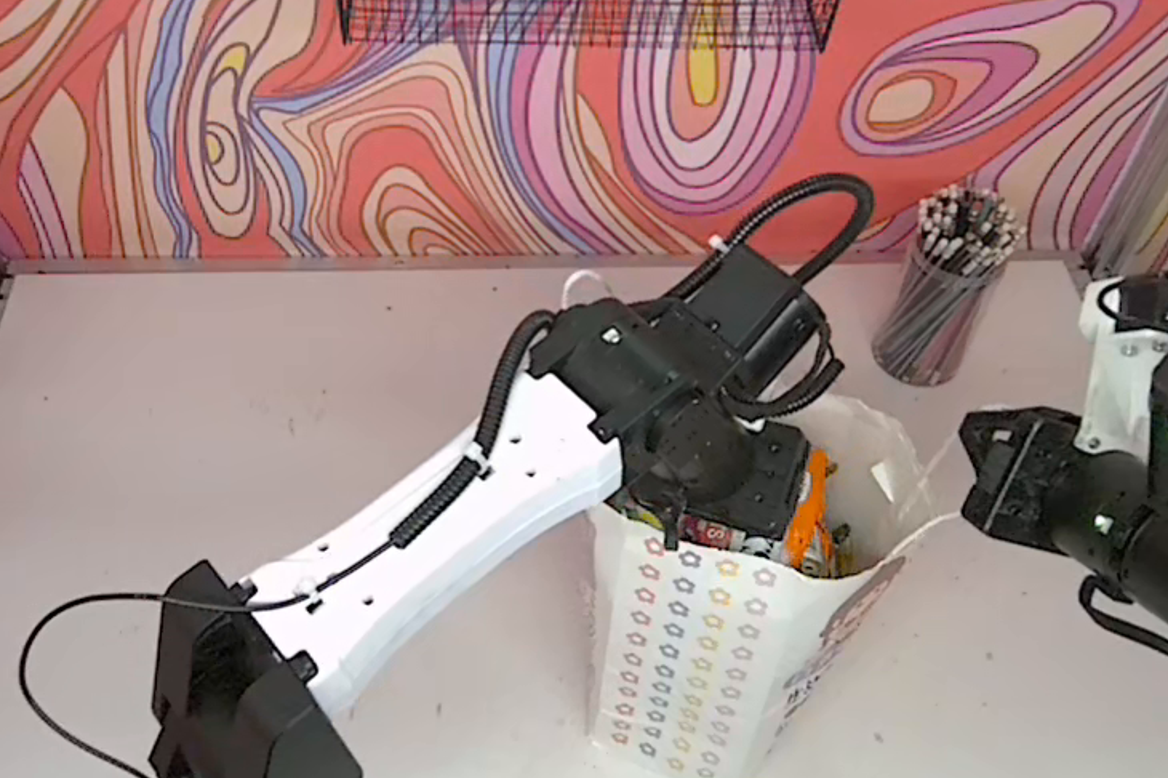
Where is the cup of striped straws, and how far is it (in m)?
(968, 234), 1.016 m
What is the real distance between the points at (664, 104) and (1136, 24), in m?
0.434
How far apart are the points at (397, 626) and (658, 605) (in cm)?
27.3
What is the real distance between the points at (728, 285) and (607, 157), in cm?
59.5
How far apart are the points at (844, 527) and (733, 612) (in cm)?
19.4
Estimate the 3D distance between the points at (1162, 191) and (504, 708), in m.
0.850
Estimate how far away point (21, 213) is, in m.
1.223
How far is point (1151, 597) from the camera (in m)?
0.515
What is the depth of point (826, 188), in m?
0.628
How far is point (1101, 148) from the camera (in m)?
1.191
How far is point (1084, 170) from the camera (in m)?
1.212
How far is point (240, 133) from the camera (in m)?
1.161
